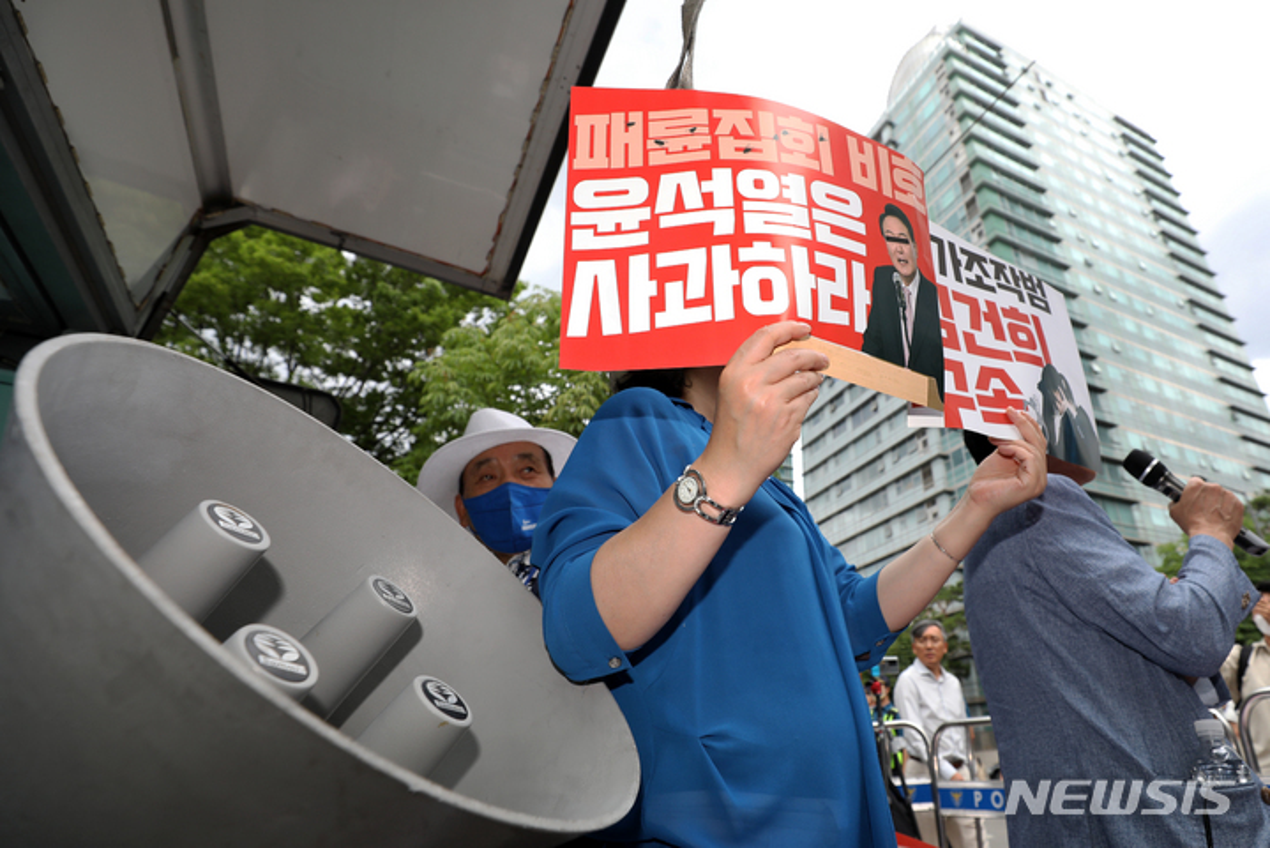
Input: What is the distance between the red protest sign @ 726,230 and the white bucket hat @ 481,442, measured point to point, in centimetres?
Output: About 106.5 cm.
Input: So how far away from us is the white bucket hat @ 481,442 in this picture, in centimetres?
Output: About 174.6 cm.
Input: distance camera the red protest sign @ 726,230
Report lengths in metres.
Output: About 0.782 m.
